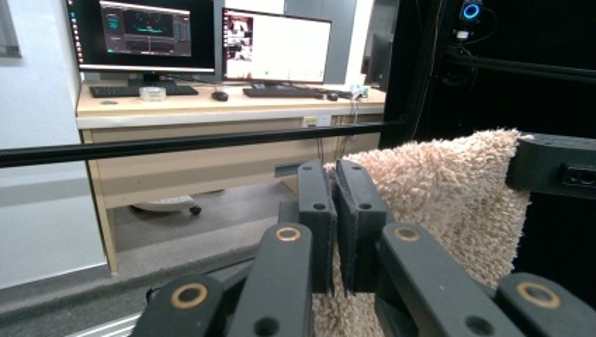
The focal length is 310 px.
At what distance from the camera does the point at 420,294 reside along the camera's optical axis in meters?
0.05

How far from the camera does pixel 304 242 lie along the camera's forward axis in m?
0.07

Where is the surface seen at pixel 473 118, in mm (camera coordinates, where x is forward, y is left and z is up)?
(1387, -798, 230)

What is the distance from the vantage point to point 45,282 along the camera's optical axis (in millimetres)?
1195

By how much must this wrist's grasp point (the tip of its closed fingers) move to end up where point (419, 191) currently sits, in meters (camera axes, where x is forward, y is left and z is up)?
(0.002, -0.036, -0.001)

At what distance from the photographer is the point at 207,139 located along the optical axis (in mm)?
993

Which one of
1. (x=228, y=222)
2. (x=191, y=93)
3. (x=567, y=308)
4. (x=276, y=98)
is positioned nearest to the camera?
(x=567, y=308)

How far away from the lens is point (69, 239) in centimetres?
118.5

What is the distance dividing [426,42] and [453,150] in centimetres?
139.3

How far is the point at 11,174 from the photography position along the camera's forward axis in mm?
1011

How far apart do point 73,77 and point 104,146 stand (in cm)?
51.4

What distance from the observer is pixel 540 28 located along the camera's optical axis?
109.0cm

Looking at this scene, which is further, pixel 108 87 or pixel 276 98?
pixel 276 98

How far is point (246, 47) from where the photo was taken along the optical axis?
62.85 inches

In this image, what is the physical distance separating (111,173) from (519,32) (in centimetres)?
167.1

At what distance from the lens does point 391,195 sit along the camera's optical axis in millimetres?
112

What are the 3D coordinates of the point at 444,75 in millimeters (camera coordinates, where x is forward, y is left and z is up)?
(1401, -676, 433)

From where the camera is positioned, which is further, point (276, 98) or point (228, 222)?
point (228, 222)

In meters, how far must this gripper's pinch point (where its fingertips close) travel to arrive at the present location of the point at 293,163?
1.53

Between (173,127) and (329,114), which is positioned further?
(329,114)

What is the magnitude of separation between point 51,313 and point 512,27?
2.07m

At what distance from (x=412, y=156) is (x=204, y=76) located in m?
1.68

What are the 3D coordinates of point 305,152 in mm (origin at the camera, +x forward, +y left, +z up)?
(1659, -39, 89)

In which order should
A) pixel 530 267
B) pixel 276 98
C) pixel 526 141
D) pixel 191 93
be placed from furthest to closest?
pixel 276 98
pixel 191 93
pixel 530 267
pixel 526 141

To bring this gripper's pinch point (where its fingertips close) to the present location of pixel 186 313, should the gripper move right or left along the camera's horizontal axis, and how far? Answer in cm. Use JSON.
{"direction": "left", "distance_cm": 2.8}

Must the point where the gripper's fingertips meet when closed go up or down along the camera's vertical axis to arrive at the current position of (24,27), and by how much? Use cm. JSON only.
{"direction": "up", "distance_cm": 42.3}

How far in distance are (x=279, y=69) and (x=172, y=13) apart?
0.59 m
